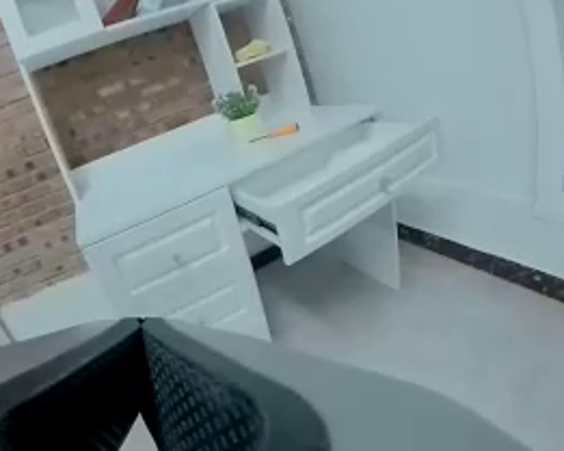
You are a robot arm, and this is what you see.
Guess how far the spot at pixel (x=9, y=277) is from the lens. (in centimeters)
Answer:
108.9 cm
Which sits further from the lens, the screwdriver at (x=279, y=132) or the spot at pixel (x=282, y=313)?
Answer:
the spot at pixel (x=282, y=313)
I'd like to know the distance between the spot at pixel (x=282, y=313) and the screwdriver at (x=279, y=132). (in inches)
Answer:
30.9 in
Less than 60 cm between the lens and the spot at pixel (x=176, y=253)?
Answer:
nope
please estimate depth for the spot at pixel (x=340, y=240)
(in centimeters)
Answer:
163.4 cm
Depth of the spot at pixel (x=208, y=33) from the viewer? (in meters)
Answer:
1.103 m
